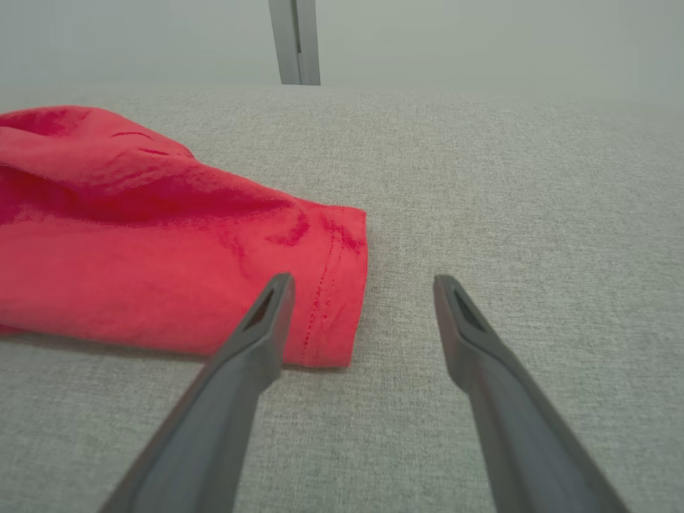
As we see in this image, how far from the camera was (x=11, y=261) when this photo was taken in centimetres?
15.4

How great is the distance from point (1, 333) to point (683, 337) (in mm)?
311

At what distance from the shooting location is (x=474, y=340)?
80mm

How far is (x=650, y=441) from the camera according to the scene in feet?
0.405

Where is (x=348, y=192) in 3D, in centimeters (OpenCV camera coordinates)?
(0.4, -4.0, 22.0)

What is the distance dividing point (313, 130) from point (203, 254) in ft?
0.526

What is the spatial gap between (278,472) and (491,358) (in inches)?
3.52

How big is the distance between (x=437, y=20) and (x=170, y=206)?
59.3cm

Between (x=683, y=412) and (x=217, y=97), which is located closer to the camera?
(x=683, y=412)

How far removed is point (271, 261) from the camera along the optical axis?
0.501 feet

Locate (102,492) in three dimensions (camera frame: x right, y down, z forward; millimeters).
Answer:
(-83, 82, 122)

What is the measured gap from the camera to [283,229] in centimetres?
16.2

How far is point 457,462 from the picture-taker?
0.402 feet

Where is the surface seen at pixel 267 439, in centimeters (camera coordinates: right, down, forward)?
(-2.7, 6.7, 12.9)

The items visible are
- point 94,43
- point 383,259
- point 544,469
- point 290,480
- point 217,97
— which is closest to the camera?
point 544,469

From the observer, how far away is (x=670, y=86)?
585 millimetres

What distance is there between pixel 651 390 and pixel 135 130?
0.261 metres

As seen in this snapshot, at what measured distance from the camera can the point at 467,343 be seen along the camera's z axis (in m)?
0.081

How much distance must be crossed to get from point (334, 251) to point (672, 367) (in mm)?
151

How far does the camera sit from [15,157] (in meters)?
0.151

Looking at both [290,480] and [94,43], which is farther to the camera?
[94,43]

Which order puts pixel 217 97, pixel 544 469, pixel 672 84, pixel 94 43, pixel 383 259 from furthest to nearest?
1. pixel 94 43
2. pixel 672 84
3. pixel 217 97
4. pixel 383 259
5. pixel 544 469
